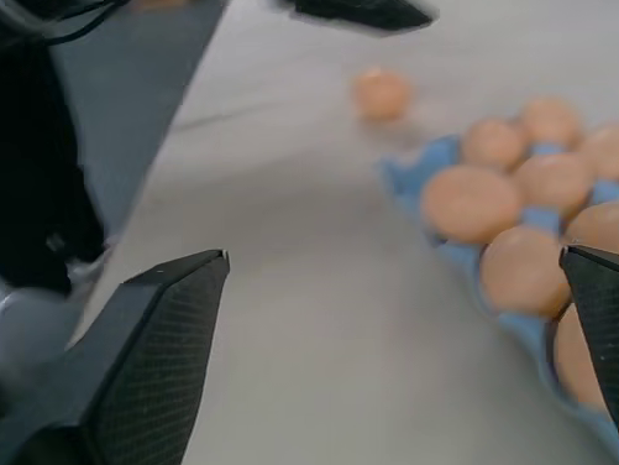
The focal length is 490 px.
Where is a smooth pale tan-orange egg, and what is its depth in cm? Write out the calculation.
Location: (470, 202)
Edges: (423, 196), (519, 212)
Apparent size = sqrt((519 - 423)^2 + (212 - 196)^2) = 97 px
Real size ≈ 4.9 cm
Depth = focal length * real size / apparent size = 490 * 4.9 / 97 = 24.8 cm
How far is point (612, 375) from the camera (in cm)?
8.3
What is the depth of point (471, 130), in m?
0.301
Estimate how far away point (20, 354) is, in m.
0.338
